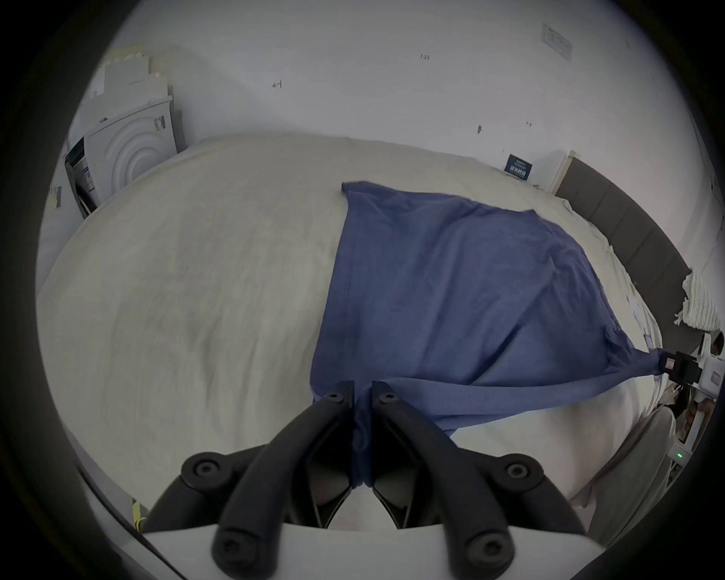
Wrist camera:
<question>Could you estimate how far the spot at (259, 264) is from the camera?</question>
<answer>230 mm</answer>
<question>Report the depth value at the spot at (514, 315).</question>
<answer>197 mm</answer>
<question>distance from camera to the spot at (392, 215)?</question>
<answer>289 mm</answer>
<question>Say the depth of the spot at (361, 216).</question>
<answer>289 mm</answer>
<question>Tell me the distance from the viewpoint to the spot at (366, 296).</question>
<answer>203 mm</answer>
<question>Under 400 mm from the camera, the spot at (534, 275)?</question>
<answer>yes</answer>
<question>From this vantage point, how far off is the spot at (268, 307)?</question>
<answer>197 mm</answer>
